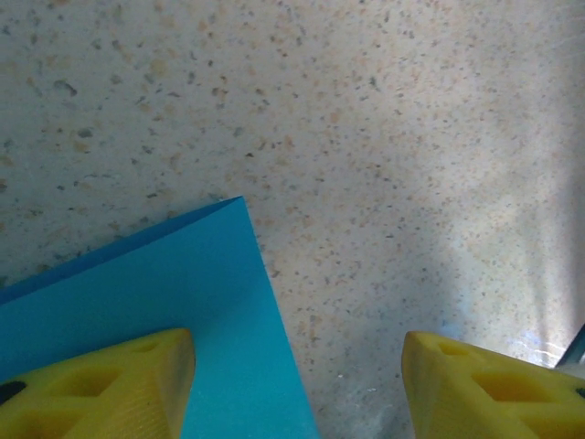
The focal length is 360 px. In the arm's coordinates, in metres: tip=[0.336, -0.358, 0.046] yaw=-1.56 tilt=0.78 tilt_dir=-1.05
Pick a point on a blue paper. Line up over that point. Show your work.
Blue paper: pixel (164, 293)
Where the gripper would land: (244, 319)
Offset right in the image: about -0.025 m
Offset up in the image: about 0.014 m
Image right, in the arm's axes = (cos(yaw), sin(yaw)) = (cos(-1.56), sin(-1.56)) = (0.011, -1.000)
Image up, in the arm's axes = (-sin(yaw), cos(yaw)) = (1.000, 0.011)
Move = offset right * image right + offset up * image up = -0.025 * (0.011, -1.000) + 0.014 * (1.000, 0.011) = (0.014, 0.025) m
Target = tip + move = (0.336, -0.358) + (0.014, 0.025) = (0.350, -0.333) m
Length of the move = sqrt(0.014^2 + 0.025^2) = 0.029 m
Lined up before the move (within 0.02 m)? 0.029 >= 0.02, so no
